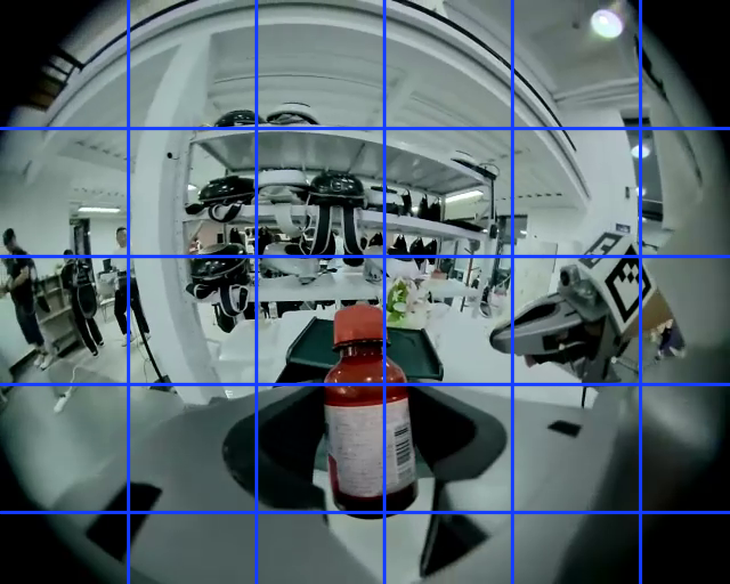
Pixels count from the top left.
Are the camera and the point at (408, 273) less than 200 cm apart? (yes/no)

Yes

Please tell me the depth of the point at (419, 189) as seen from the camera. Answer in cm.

Approx. 144.9 cm

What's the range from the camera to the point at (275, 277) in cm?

Approx. 97.5 cm

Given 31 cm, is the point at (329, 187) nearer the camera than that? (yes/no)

No

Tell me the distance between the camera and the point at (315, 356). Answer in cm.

Approx. 26.0 cm

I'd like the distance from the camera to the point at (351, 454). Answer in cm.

Approx. 5.9 cm

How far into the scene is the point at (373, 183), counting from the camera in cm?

Approx. 135.3 cm

